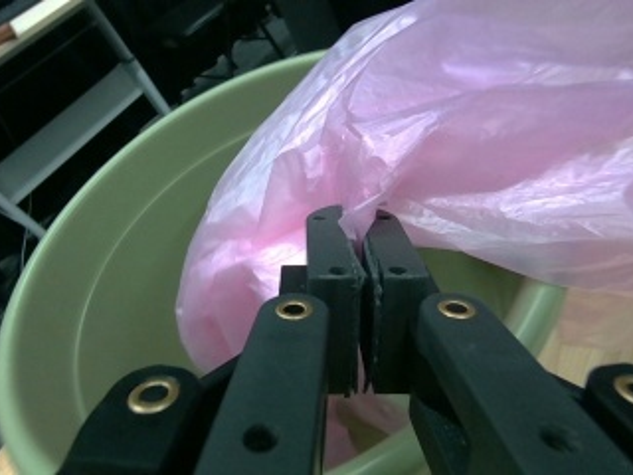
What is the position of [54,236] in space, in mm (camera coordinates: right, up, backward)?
(-124, 1, -202)

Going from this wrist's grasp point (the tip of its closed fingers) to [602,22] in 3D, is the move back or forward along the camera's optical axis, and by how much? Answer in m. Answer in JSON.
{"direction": "forward", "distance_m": 0.028}

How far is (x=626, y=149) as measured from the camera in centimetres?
11.0

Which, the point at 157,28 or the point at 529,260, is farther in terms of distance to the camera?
the point at 157,28

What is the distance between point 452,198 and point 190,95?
2308 mm

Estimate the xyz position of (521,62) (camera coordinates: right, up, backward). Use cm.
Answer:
(6.2, 5.3, -13.0)

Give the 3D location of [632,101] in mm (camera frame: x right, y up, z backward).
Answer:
(87, 38, -118)

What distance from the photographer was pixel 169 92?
205.5cm

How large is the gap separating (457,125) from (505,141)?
13mm

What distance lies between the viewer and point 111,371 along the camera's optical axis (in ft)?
0.649

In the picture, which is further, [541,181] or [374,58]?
[374,58]

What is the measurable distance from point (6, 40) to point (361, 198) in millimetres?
1461

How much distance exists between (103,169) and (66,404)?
120 millimetres

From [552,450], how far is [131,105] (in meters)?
2.308

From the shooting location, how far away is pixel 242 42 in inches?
87.17

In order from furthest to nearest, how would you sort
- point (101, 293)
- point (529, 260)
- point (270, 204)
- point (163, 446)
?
point (101, 293), point (270, 204), point (529, 260), point (163, 446)

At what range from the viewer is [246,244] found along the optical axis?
13.5 cm

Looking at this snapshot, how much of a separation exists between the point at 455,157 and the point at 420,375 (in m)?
0.057

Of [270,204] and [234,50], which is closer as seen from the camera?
[270,204]

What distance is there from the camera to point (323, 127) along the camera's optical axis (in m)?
0.127

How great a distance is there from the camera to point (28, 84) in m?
1.681

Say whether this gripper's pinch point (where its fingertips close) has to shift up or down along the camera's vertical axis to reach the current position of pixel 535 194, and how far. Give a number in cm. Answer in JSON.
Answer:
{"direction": "up", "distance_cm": 1.8}

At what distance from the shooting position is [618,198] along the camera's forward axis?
0.332ft

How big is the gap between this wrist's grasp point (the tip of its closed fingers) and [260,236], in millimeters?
33

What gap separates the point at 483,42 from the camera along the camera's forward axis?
13.7 centimetres

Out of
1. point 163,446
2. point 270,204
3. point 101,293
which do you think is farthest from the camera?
point 101,293

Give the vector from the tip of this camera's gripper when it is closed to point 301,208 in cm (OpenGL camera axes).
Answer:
(-1.3, 1.6, -1.3)
